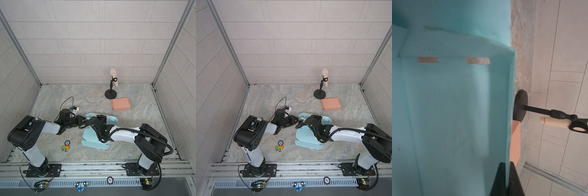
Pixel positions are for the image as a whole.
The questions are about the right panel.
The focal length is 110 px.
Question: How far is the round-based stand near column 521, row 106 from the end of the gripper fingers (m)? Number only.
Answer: 0.294

